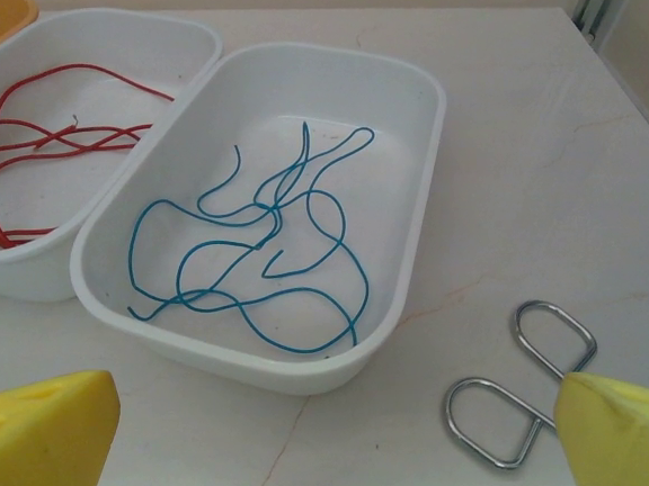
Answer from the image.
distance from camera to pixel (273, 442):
221 mm
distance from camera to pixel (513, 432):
223 mm
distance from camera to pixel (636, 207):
316 mm
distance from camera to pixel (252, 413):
230 mm
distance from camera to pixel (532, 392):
235 mm
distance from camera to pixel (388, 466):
214 mm
